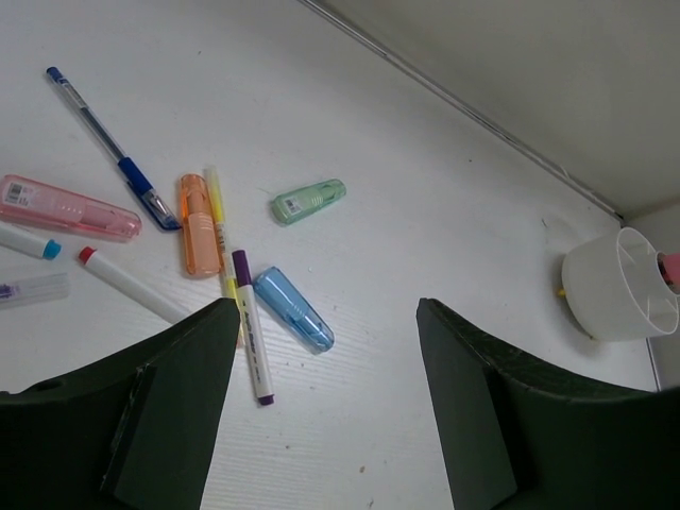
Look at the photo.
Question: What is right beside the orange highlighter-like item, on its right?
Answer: A thin yellow pen.

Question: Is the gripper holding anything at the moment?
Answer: No, nothing between its fingers.

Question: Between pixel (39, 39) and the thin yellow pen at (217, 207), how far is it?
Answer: That's roughly 178 millimetres.

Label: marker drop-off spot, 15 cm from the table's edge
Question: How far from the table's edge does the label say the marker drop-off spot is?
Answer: The label says it is 15 cm from the table's edge.

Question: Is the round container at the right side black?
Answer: No, it's white.

